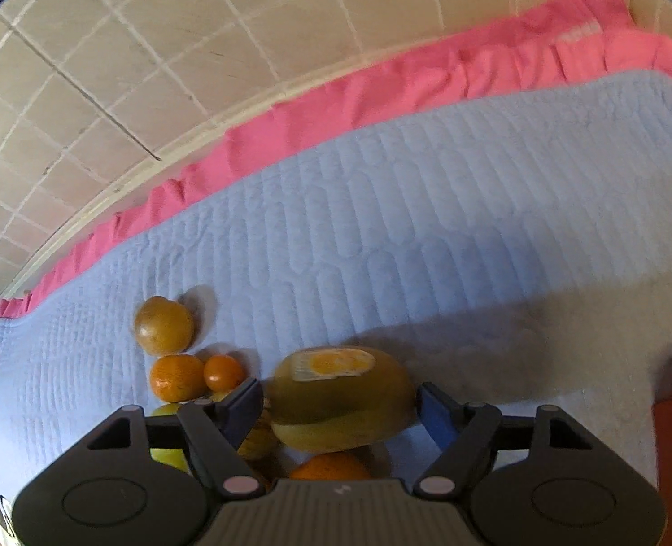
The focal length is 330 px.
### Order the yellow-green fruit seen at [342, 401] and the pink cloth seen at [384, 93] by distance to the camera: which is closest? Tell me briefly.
Pretty sure it's the yellow-green fruit.

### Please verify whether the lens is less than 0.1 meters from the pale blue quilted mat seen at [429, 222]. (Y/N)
N.

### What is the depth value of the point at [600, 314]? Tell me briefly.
Its depth is about 0.136 meters.

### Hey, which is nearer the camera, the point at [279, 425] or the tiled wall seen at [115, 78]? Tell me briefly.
the point at [279, 425]

